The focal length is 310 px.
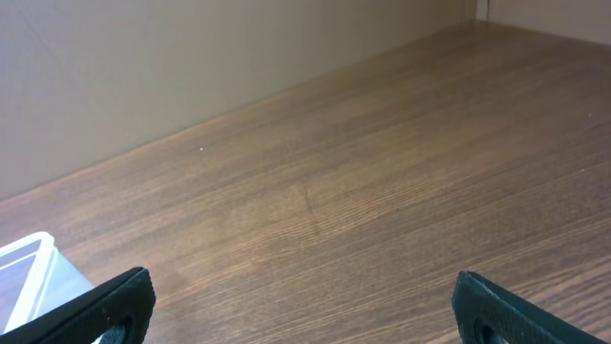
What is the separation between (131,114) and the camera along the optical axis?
22.39 inches

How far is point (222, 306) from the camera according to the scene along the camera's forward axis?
0.926 feet

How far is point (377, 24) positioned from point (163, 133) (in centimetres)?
47.1

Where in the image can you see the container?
(24, 278)

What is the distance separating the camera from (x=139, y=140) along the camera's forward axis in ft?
1.97

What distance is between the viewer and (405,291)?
248 millimetres

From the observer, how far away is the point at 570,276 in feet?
0.74

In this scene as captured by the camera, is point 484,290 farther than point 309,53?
No

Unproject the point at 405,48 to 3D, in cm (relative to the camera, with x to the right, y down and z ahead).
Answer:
(20.9, -24.9, 62.6)

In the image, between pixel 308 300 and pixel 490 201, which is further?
pixel 490 201

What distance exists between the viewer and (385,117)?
0.45 meters

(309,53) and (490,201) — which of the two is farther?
(309,53)

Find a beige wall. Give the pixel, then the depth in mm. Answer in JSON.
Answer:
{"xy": [144, 67], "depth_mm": 532}

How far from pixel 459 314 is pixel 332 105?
1.486 ft

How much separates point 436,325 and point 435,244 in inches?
2.83

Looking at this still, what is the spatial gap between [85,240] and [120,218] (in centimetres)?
5.0

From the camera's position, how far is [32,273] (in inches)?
9.10

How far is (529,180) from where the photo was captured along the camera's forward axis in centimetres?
29.9

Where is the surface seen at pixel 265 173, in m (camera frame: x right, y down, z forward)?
(-0.050, 0.003, 0.423)
